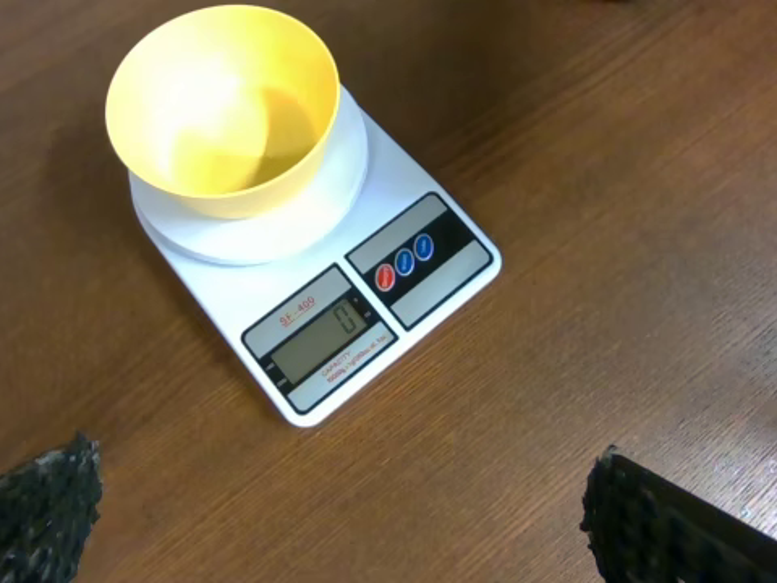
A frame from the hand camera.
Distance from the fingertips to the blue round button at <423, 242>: 22.2 centimeters.
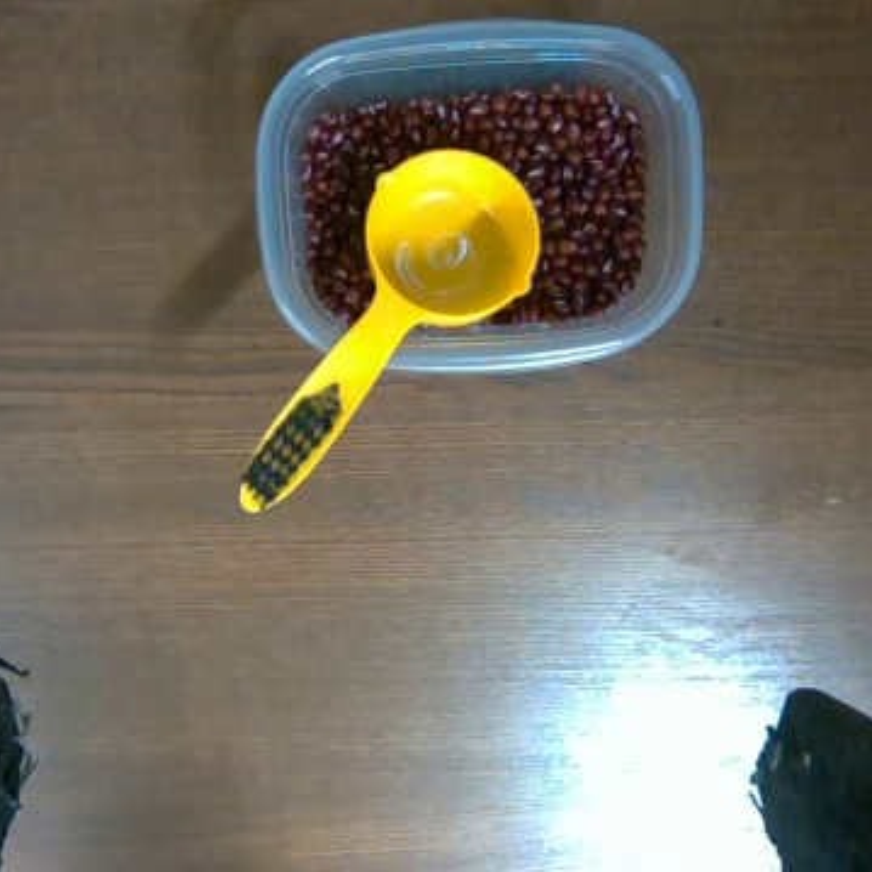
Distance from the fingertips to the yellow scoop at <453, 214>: 23.3 centimeters.
